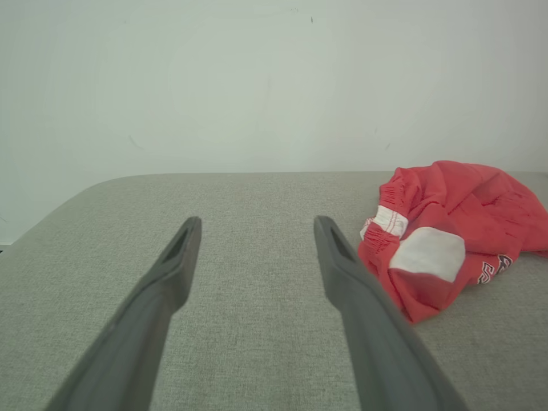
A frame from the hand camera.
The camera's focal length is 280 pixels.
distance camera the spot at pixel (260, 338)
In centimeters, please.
20.5 cm or so.
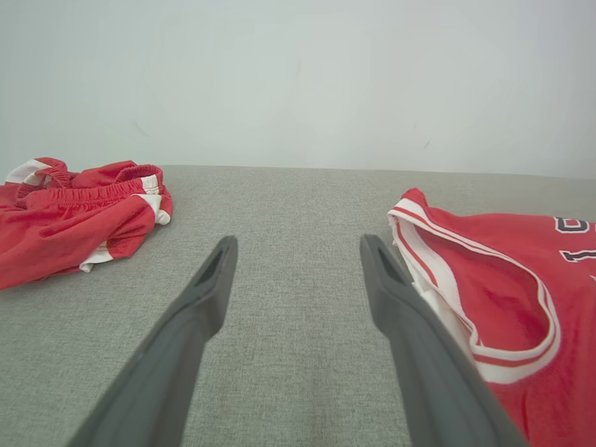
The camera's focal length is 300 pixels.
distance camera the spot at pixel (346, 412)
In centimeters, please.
16.6 cm or so.
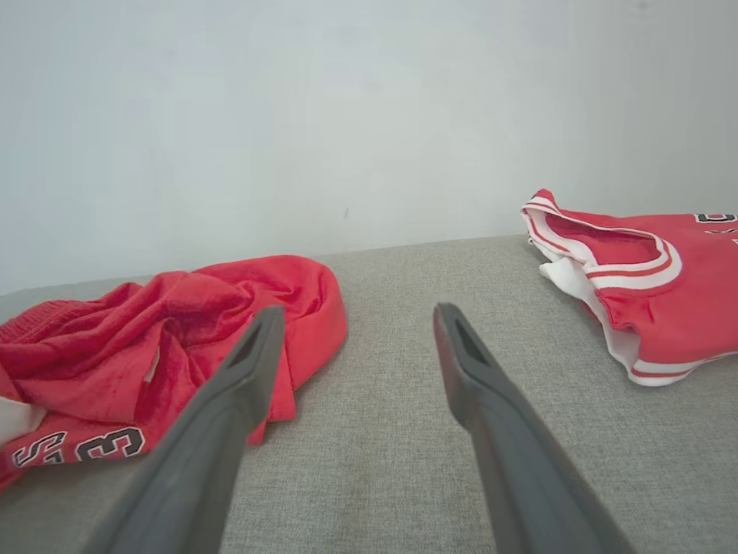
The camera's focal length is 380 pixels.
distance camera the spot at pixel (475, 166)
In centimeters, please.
51.5 cm or so.
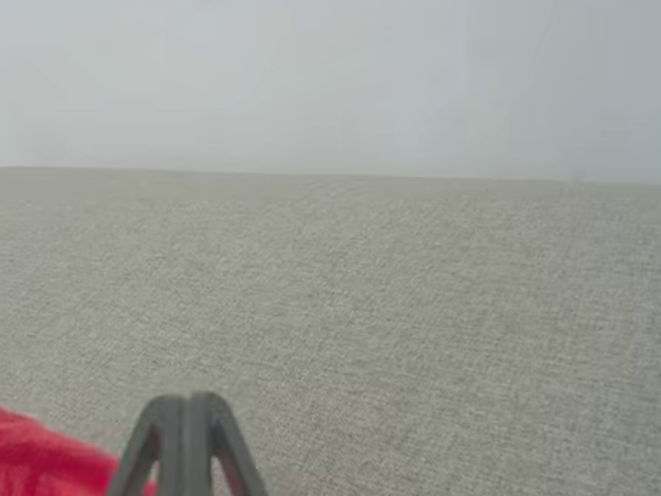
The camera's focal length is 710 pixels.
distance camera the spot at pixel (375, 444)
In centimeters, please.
17.0 cm or so.
